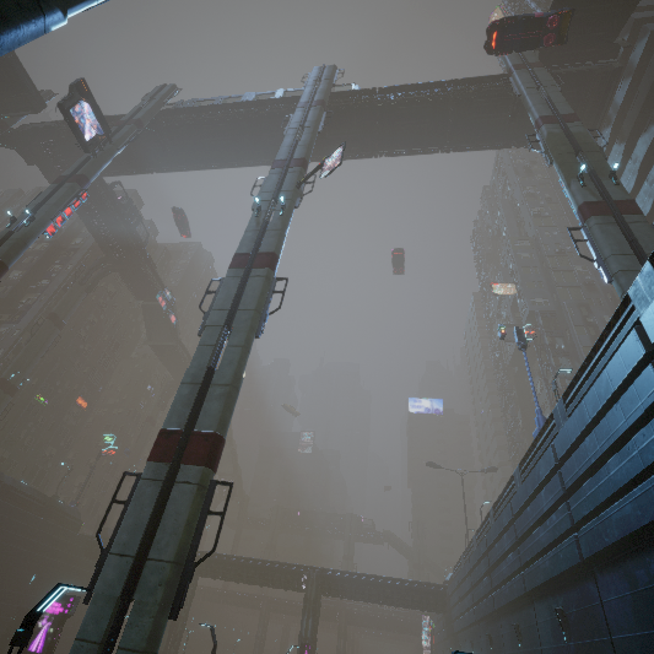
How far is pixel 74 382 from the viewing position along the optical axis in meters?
55.5

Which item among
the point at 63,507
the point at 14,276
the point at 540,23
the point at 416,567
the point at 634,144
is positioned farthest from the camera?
the point at 416,567

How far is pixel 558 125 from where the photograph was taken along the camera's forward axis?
22566 mm

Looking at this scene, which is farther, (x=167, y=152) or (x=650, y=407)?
(x=167, y=152)

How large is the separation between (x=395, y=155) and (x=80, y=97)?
83.7 feet

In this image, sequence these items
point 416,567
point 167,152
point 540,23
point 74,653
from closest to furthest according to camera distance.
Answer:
1. point 74,653
2. point 540,23
3. point 167,152
4. point 416,567

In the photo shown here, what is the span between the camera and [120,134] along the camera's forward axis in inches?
1199

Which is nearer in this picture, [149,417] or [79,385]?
[79,385]

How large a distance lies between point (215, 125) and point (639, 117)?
33640 millimetres

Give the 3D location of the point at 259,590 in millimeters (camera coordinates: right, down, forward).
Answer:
(-13680, 52801, 77541)

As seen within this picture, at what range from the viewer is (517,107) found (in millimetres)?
31343

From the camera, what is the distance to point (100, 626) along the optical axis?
926 cm

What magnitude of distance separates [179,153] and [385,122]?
20067 mm

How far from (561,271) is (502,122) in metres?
26.2

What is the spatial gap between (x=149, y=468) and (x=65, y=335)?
52.0m

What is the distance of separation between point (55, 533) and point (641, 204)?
5944 cm

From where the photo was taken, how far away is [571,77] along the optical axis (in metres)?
30.4

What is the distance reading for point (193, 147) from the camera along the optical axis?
37.8 metres

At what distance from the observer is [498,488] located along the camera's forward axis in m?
74.0

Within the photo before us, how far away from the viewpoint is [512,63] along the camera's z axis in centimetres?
2961

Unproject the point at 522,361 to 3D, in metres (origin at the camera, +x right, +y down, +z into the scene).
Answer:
(28.05, 4.99, 57.75)

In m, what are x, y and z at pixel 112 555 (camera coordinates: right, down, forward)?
(-5.77, 6.11, 10.24)

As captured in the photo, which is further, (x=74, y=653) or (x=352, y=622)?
(x=352, y=622)
